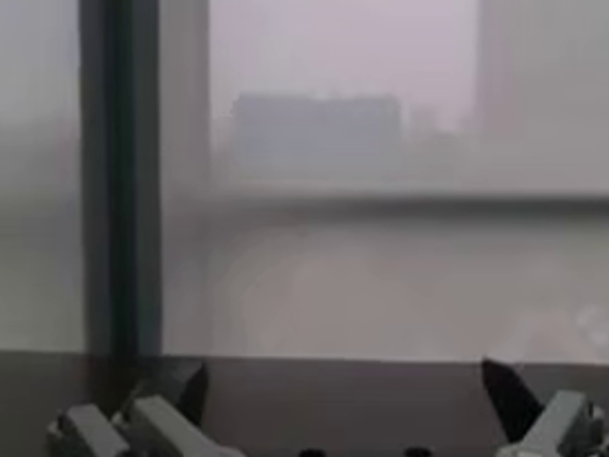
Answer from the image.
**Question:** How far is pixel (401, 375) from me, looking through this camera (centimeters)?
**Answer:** 65.8 centimeters

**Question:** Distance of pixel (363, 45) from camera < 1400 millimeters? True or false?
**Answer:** true

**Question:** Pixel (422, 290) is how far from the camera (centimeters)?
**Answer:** 92.4 centimeters

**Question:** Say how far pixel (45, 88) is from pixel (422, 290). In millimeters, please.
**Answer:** 535 millimeters

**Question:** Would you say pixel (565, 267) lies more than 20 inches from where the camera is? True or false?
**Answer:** true

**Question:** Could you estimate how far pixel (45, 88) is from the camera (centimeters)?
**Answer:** 92.5 centimeters

